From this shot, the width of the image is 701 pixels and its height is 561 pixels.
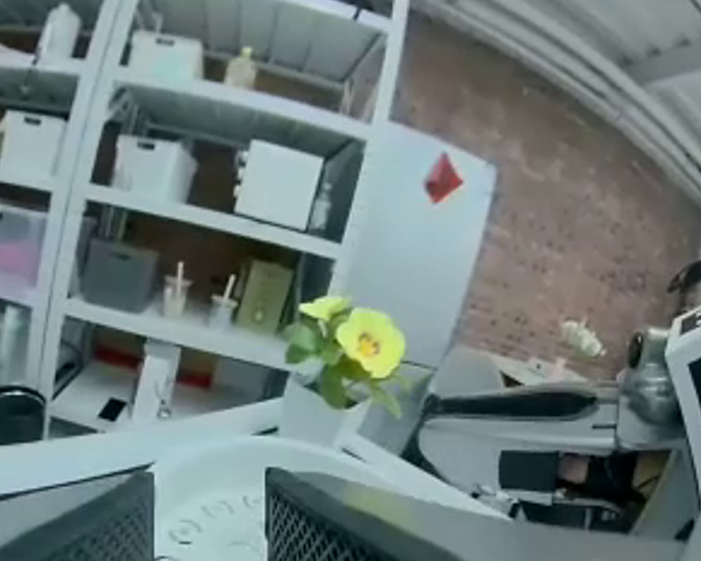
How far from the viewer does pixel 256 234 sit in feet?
3.81

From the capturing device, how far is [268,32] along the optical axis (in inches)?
52.46

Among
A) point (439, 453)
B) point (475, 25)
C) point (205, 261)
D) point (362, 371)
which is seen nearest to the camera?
point (439, 453)

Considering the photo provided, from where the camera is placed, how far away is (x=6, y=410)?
2.612 ft

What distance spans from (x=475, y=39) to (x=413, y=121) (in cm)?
73.7

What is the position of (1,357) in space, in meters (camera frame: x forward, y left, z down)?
(0.873, 1.205, 0.284)

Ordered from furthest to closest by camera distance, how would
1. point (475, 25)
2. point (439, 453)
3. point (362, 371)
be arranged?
point (475, 25), point (362, 371), point (439, 453)

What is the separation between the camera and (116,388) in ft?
4.20

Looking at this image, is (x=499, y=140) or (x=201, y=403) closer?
(x=201, y=403)

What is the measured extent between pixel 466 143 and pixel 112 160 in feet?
6.30

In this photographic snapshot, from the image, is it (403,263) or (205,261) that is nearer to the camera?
(403,263)

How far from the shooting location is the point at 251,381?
1.76 meters

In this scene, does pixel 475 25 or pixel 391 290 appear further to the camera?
pixel 475 25

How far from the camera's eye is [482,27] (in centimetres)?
191.4

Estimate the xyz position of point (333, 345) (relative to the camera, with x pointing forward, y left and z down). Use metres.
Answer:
(0.302, 0.012, 0.053)

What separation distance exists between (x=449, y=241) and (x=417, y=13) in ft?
4.77

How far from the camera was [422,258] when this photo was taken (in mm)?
1415

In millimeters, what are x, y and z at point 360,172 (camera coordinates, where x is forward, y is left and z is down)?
(1245, -42, -360)

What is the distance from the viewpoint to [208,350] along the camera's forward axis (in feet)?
3.80

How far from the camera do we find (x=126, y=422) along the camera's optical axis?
1.09 meters

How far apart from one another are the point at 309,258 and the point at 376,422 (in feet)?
2.50

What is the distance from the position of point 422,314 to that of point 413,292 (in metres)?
0.10

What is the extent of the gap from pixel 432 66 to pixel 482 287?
128.4cm
